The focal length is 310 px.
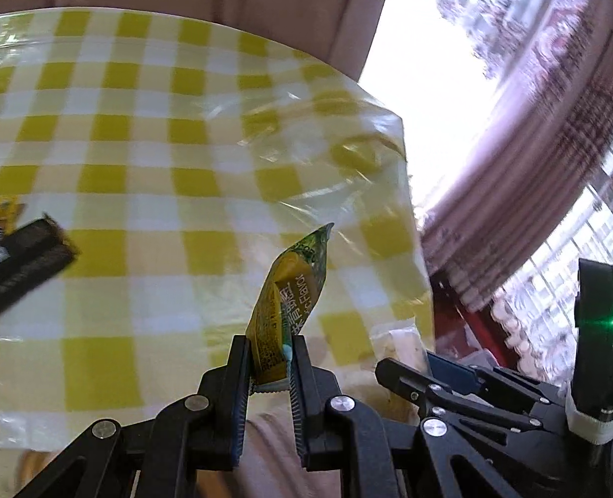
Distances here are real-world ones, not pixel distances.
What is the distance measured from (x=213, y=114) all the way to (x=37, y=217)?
0.315 metres

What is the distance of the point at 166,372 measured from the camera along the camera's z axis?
194 millimetres

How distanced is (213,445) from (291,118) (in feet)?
1.445

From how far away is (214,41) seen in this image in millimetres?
450

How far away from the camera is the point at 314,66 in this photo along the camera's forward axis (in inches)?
19.17

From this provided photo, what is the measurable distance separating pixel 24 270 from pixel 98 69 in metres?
0.369

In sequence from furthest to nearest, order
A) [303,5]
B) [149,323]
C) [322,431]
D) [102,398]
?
[303,5] → [149,323] → [102,398] → [322,431]

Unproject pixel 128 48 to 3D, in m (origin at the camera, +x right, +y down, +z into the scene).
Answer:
(-0.281, -0.343, 0.365)

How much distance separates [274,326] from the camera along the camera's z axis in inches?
4.07

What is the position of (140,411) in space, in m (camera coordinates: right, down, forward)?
(-0.110, 0.112, 0.165)

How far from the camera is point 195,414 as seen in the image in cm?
6.6

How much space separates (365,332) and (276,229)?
156mm

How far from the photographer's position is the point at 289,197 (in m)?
0.404

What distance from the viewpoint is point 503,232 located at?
1.437 m

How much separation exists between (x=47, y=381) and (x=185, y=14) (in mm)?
597

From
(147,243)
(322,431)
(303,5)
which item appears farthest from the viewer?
(303,5)

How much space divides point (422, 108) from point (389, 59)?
9.93 inches

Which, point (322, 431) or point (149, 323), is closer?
point (322, 431)

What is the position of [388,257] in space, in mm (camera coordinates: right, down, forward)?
(101, 9, 367)

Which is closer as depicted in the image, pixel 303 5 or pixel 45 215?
pixel 45 215

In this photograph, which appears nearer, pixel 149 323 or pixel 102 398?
pixel 102 398

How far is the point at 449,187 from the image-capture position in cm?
105.7

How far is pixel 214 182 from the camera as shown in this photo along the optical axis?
37.1 cm
